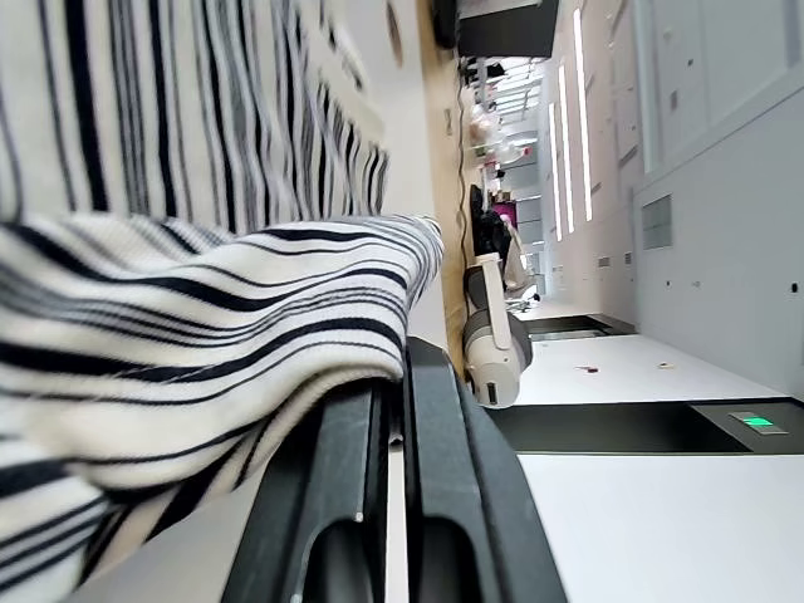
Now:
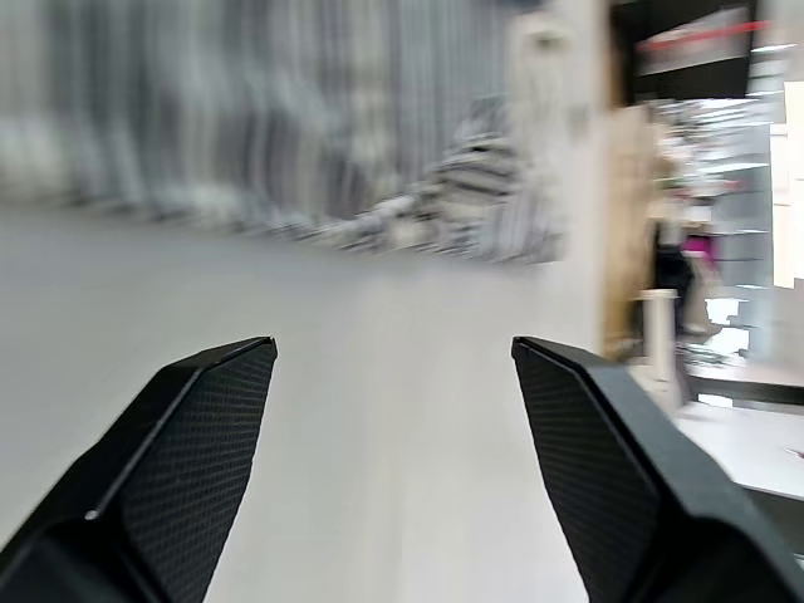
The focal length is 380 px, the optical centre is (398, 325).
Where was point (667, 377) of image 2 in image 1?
[507, 344]
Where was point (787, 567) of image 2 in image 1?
on the gripper
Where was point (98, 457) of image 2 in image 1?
on the gripper
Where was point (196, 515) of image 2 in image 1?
on the gripper
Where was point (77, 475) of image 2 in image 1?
on the gripper
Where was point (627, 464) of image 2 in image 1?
on the gripper
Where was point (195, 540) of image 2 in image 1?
on the gripper
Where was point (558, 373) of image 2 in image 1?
on the gripper
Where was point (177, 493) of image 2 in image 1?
on the gripper
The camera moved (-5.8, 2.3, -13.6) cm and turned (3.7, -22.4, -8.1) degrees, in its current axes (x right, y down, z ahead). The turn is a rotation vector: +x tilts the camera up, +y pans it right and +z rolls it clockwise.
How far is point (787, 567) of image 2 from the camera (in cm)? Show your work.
In image 1: it moves with the camera, so can't triangulate
Depth ~ 4.1 cm
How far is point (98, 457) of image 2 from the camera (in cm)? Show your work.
In image 1: it moves with the camera, so can't triangulate
Depth ~ 5.5 cm
